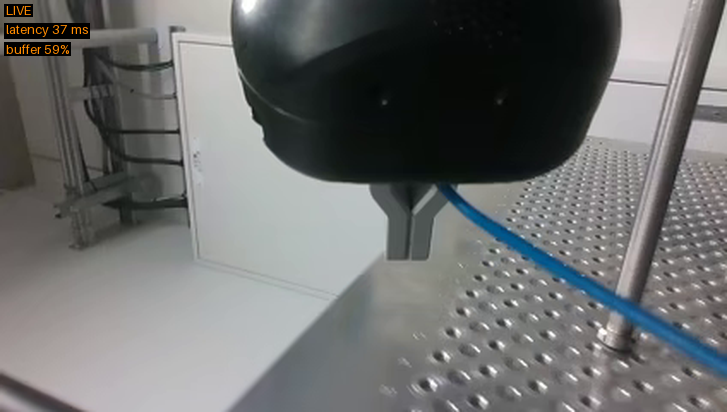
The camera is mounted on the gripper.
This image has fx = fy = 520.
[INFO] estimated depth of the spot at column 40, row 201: 6.8ft.
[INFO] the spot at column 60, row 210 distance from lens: 5.4ft.
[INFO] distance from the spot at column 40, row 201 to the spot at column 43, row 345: 3.4ft.
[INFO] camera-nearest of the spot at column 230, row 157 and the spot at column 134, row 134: The spot at column 230, row 157.
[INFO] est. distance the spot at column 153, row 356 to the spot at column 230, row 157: 1.9ft.
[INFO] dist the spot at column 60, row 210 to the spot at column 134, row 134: 1.2ft.
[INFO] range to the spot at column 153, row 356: 4.1ft.
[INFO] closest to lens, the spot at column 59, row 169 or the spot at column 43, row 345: The spot at column 43, row 345.
